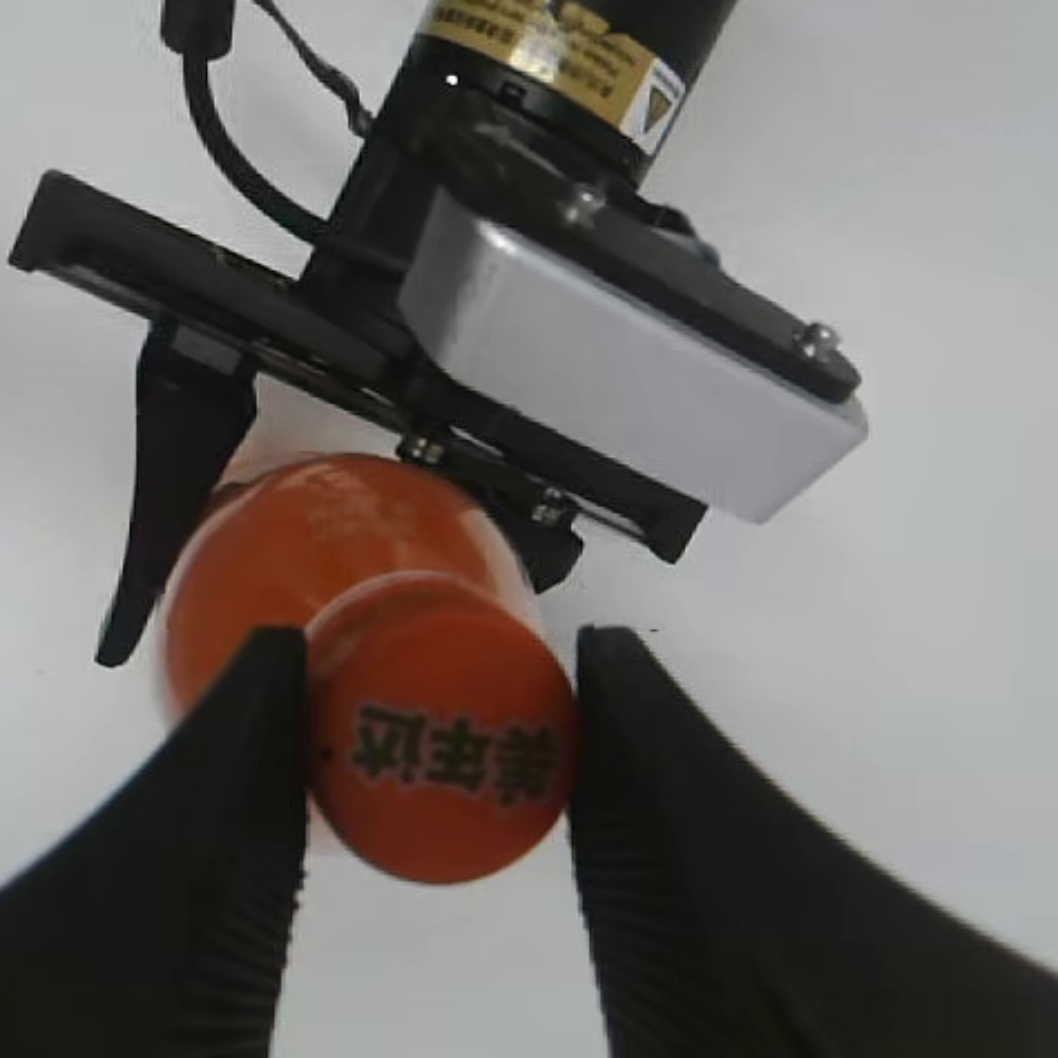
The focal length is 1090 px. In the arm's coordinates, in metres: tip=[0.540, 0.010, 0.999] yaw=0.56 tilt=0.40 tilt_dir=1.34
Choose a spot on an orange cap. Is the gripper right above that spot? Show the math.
Orange cap: at (447, 757)
Going straight down, the gripper lands at: (445, 711)
Error right in the image ≈ -0.004 m
Error up in the image ≈ 0.000 m
Image right, in the arm's axes = (cos(yaw), sin(yaw)) = (cos(0.56), sin(0.56)) = (0.847, 0.531)
Image up, in the arm's axes = (-sin(yaw), cos(yaw)) = (-0.531, 0.847)
Move = error right * image right + error up * image up = -0.004 * (0.847, 0.531) + 0.000 * (-0.531, 0.847) = (-0.003, -0.002) m
New position = tip + move = (0.540, 0.010) + (-0.003, -0.002) = (0.537, 0.008) m
Length of the move = sqrt((-0.003)^2 + (-0.002)^2) = 0.004 m
Lined up (within 0.02 m)? 0.004 < 0.02, so yes
